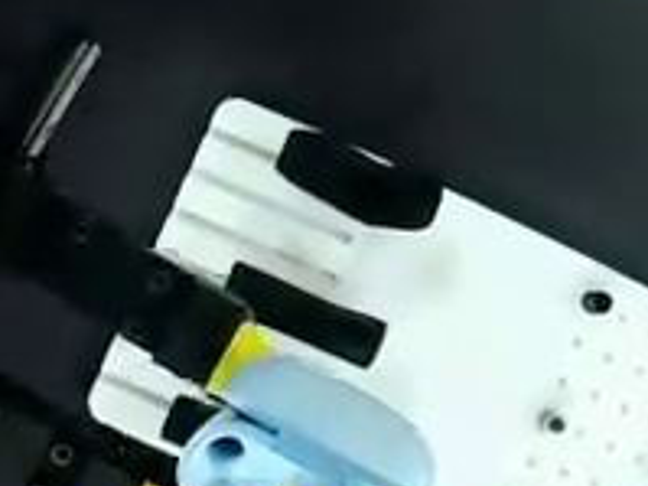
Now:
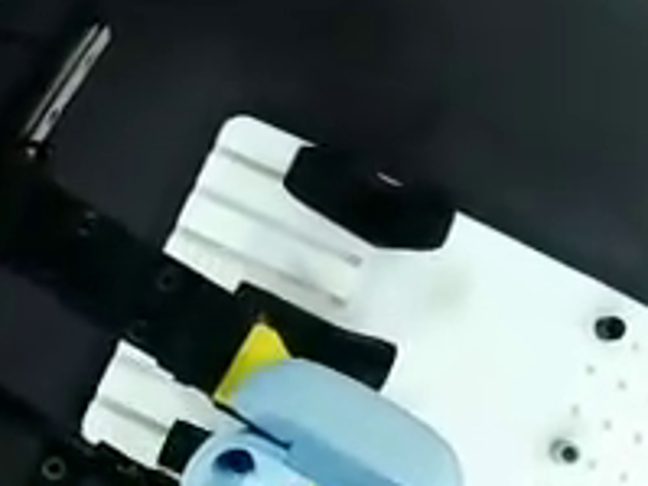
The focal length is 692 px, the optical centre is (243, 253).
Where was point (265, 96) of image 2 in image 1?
[256, 79]
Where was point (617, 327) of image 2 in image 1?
[603, 301]
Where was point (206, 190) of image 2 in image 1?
[202, 173]
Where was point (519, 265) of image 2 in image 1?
[507, 240]
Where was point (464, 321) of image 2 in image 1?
[453, 297]
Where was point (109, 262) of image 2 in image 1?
[105, 266]
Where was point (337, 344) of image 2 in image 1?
[328, 322]
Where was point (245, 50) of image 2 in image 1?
[236, 35]
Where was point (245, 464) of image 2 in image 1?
[236, 450]
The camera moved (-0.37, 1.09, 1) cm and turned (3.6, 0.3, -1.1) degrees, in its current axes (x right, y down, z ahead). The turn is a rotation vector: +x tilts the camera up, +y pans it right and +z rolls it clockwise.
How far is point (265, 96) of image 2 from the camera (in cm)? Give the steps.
Match in image 1: (256, 79)
Lens distortion: small
Without the rotation = (256, 79) rotated by (-3.6, -0.3, 1.1) degrees = (255, 125)
Shift in y = 125 - 96 = 29 px
Pixels from centre = 125 - 253 = -128 px
Depth = (focal length * move down - pixels from centre * move ahead) / shift = (692 * 1.09 - (-128) * 1) / 29 = (754.28 - (-128)) / 29 = 882.28 / 29 = 30.4 cm
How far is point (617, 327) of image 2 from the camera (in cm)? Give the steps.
Match in image 1: (603, 301)
Lens distortion: too large to triangulate
Depth by eye ~ 27.9 cm
